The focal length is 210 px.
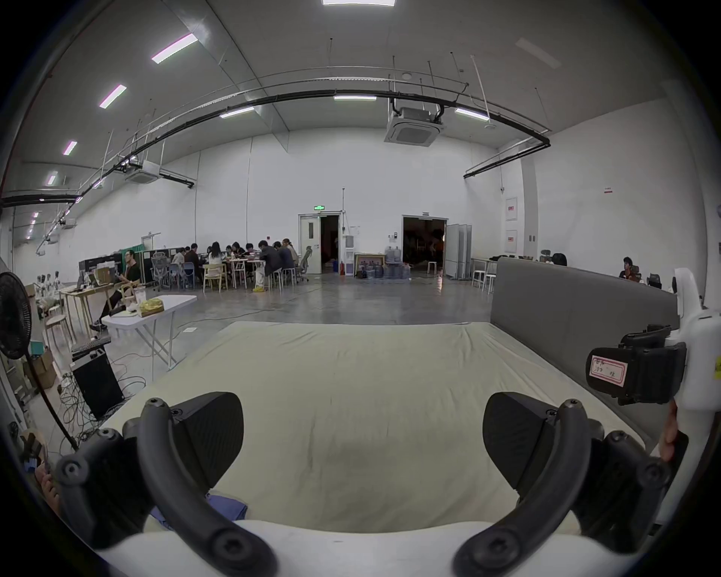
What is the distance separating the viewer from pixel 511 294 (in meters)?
1.203

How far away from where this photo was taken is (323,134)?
6.074 m

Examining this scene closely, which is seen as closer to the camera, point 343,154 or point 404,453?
point 404,453

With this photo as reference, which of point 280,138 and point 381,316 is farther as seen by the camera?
point 280,138

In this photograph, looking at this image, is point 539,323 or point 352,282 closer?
point 539,323

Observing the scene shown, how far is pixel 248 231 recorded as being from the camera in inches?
263.21

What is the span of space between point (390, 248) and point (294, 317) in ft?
15.221

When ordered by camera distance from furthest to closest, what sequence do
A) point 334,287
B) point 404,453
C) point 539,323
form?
point 334,287 > point 539,323 > point 404,453

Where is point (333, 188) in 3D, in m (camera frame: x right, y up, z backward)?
(-0.898, 3.340, -6.540)

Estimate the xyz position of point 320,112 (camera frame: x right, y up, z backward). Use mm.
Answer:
(-1241, 5438, -5049)

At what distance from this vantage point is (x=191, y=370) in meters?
0.775

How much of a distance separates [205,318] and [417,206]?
6764mm

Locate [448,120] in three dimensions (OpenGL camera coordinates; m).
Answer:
(2.826, 5.456, -5.129)

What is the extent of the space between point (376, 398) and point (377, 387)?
0.223ft

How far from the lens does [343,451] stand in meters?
0.495

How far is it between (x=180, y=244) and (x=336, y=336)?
9126 millimetres

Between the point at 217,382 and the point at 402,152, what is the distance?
7.850 metres

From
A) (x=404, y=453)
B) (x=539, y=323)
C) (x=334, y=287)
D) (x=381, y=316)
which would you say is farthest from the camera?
(x=334, y=287)

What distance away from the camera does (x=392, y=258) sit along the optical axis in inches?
268.52

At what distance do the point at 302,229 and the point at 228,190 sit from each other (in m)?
3.319

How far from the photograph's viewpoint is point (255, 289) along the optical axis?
4605 mm

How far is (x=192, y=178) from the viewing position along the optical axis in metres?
6.041

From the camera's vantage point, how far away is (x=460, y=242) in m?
6.130
